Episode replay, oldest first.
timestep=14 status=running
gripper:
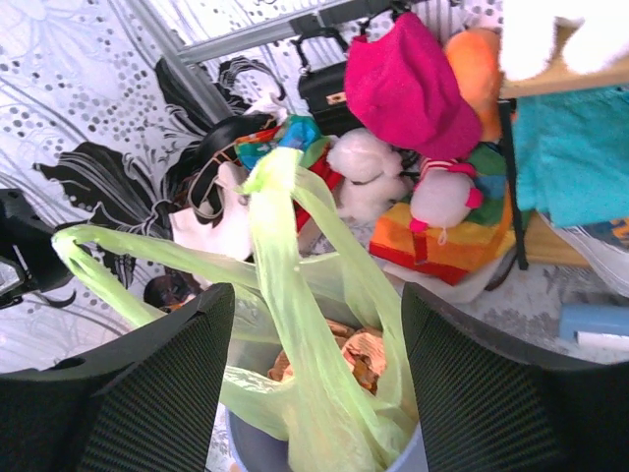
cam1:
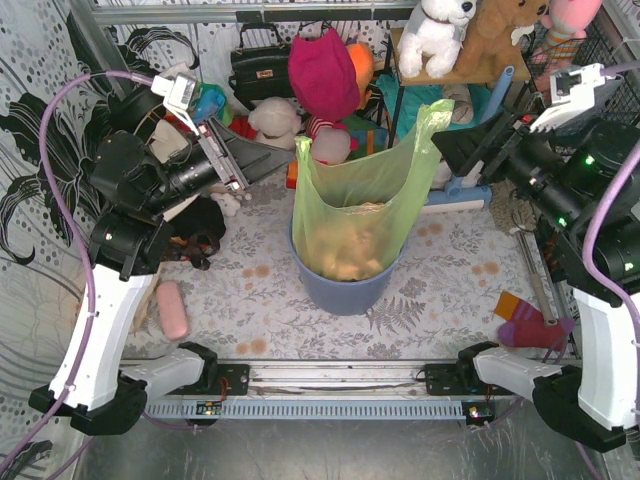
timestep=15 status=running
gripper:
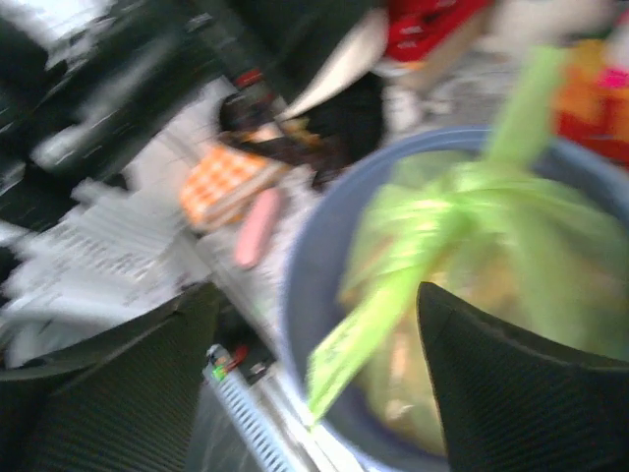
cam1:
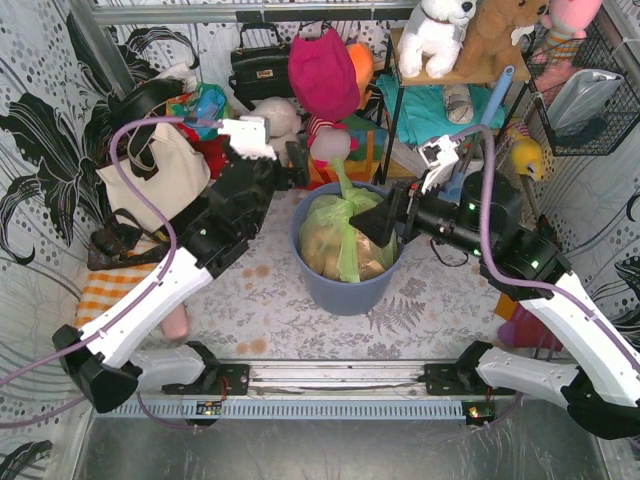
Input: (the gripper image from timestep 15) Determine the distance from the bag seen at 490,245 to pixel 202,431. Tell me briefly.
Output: 58.2cm or so.
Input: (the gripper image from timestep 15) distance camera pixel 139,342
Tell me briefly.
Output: That's 8.7cm.
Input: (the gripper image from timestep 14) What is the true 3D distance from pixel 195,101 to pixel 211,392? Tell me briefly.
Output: Close to 102.0cm.
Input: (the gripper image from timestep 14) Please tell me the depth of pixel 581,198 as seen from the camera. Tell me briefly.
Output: Estimated at 40.9cm.
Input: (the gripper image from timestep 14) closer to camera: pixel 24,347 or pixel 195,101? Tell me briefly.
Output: It looks like pixel 24,347 is nearer.
